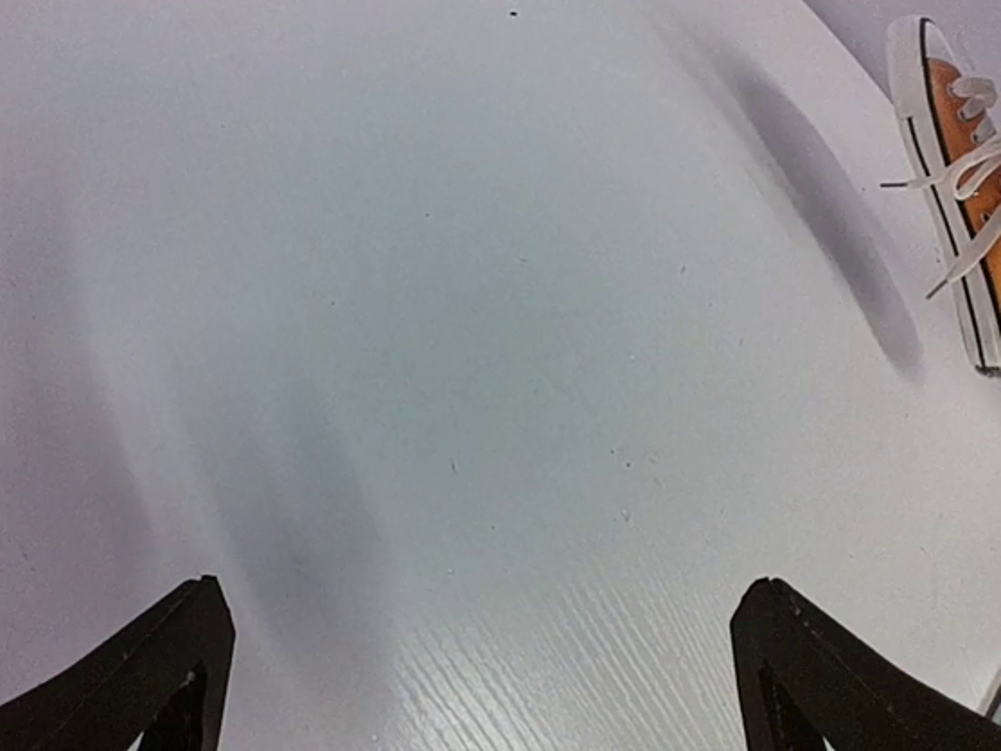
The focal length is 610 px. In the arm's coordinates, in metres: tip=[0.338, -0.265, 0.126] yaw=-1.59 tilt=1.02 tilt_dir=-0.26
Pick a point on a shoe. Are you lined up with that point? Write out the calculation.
Shoe: pixel (962, 162)
Where the gripper would land, going straight down: (368, 624)
Offset right in the picture ≈ 0.299 m
Offset up in the picture ≈ 0.217 m
Picture right, in the arm's axes = (cos(yaw), sin(yaw)) = (cos(-1.59), sin(-1.59)) = (-0.019, -1.000)
Picture up, in the arm's axes = (-sin(yaw), cos(yaw)) = (1.000, -0.019)
Move = offset right · picture right + offset up · picture up = 0.299 · (-0.019, -1.000) + 0.217 · (1.000, -0.019) = (0.211, -0.303) m
New position = tip + move = (0.338, -0.265) + (0.211, -0.303) = (0.549, -0.568) m
Length of the move = √(0.211² + (-0.303)²) = 0.369 m
Lined up (within 0.02 m)? 0.369 ≥ 0.02, so no
